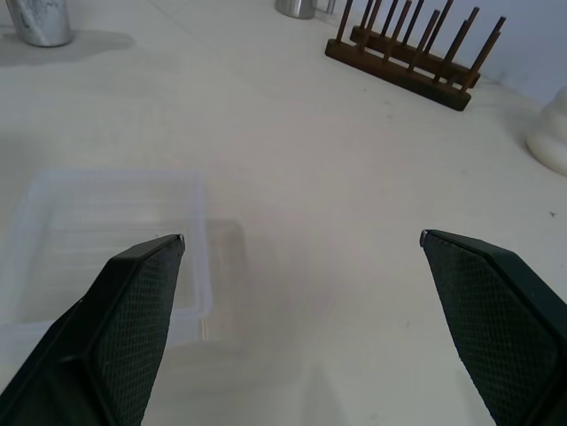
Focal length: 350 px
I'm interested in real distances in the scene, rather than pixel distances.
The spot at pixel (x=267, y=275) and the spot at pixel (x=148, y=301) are 6.4 in apart.
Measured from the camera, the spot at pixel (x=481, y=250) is 3.1 in away.
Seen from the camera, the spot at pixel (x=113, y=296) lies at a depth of 2.6 in.
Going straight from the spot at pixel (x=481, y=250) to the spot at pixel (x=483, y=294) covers 0.4 in.
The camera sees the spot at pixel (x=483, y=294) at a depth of 2.9 in.
